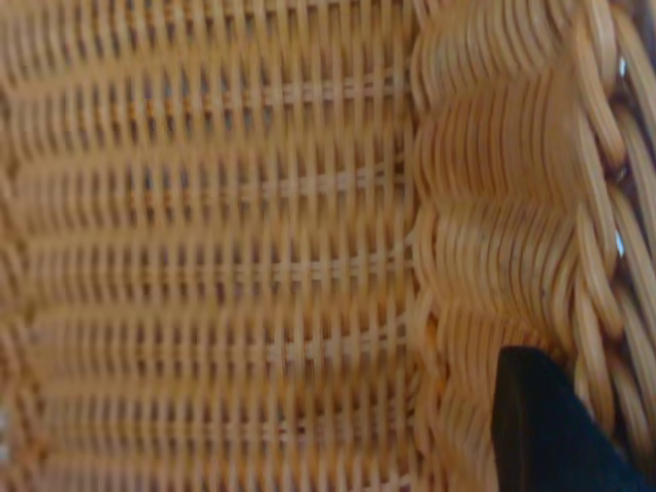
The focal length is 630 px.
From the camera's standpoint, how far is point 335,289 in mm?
187

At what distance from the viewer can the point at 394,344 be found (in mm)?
186

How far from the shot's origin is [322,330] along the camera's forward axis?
189 millimetres

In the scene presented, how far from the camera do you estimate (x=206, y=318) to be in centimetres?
19.5

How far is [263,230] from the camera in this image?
0.187m

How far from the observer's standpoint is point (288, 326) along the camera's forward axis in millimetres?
191
